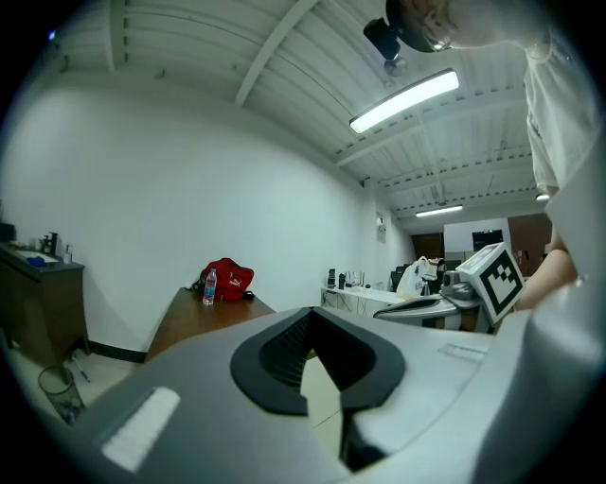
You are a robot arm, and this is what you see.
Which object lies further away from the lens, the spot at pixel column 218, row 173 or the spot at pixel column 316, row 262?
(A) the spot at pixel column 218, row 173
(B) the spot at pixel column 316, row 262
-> B
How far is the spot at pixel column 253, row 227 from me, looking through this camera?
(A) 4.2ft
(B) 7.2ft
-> A
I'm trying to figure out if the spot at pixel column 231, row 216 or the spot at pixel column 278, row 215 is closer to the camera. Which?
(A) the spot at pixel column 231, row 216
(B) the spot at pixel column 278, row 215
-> A
